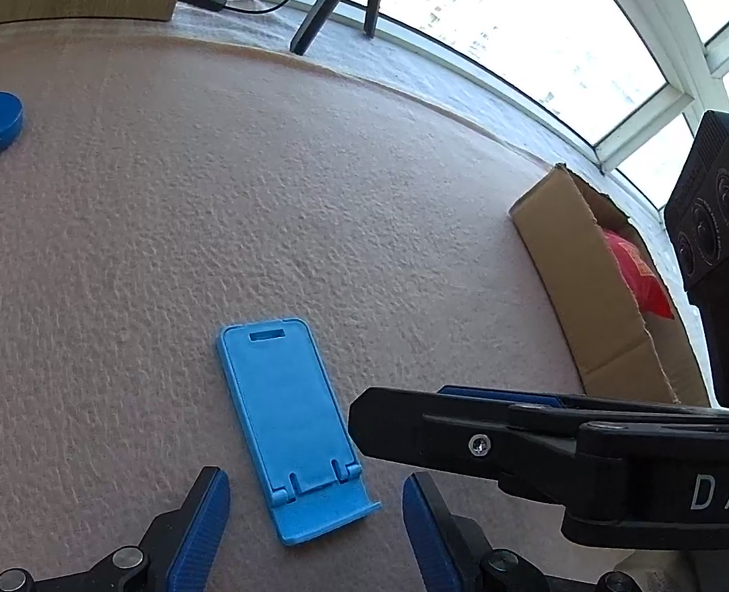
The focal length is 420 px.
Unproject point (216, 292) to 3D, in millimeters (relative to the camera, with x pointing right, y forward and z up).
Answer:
(-56, 150, 2)

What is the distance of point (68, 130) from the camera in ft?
0.51

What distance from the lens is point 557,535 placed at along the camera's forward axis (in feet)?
0.58

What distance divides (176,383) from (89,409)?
0.101ft

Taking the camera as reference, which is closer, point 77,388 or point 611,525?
point 611,525

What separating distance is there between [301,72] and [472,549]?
0.33 m

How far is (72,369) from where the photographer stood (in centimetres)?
10.6

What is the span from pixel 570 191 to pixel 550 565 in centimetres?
25.0

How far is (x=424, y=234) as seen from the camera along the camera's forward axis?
9.65 inches

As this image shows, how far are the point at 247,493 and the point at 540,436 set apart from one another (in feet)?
0.29

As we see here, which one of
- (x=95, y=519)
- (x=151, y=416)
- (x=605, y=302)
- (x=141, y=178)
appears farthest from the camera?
(x=605, y=302)

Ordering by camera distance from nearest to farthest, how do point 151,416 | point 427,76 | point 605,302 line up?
1. point 151,416
2. point 605,302
3. point 427,76

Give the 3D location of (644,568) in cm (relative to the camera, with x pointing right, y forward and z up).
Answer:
(22.6, 21.1, -19.0)

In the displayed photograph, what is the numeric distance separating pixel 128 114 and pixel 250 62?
4.94 inches

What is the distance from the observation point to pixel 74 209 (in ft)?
0.44

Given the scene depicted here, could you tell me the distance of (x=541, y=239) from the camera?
303 mm

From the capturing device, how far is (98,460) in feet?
0.32

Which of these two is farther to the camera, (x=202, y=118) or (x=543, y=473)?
(x=202, y=118)

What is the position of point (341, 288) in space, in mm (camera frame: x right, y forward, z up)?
(-10, 184, 3)

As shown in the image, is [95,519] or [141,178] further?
[141,178]

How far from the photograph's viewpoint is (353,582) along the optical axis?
0.378 feet

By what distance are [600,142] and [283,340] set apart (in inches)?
40.34

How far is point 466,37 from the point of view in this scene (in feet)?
1.81
